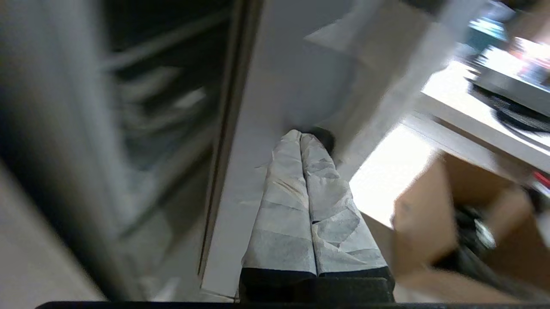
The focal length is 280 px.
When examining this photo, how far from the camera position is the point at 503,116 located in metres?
0.63
